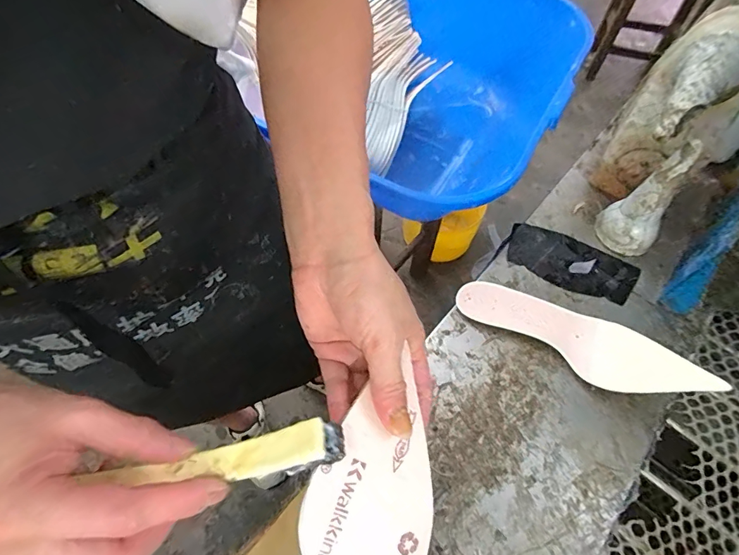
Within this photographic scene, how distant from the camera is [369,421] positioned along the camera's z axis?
24.3 centimetres

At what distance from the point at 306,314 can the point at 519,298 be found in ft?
1.01

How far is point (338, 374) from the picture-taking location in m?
0.26

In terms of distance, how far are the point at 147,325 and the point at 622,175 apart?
0.59 meters

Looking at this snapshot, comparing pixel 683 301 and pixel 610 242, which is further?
pixel 610 242

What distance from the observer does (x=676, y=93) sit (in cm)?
42.6

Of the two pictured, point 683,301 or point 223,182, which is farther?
point 683,301

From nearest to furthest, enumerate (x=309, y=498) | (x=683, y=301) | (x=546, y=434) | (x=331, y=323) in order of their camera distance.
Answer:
(x=309, y=498), (x=331, y=323), (x=546, y=434), (x=683, y=301)

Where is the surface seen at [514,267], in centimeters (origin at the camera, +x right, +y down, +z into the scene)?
(18.0, -1.3, 52.4)

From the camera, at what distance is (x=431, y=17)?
854 millimetres

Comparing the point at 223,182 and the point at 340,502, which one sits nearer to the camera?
the point at 340,502

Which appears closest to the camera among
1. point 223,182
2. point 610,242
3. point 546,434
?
point 223,182

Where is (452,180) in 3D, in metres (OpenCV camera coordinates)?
(0.141, -0.163, 0.716)

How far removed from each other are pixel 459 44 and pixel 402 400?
82.4cm

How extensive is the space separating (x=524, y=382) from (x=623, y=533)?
156 millimetres

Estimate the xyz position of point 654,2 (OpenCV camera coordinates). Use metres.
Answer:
(1.411, -1.356, 2.070)

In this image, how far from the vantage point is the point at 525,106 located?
2.534ft

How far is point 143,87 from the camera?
25.1 centimetres

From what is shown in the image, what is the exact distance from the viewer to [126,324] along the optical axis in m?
0.38

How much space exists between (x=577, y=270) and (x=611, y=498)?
0.25m

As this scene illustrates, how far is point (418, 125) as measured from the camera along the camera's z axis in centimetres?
80.4

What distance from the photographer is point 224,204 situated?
0.38 meters

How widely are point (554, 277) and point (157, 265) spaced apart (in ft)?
1.42
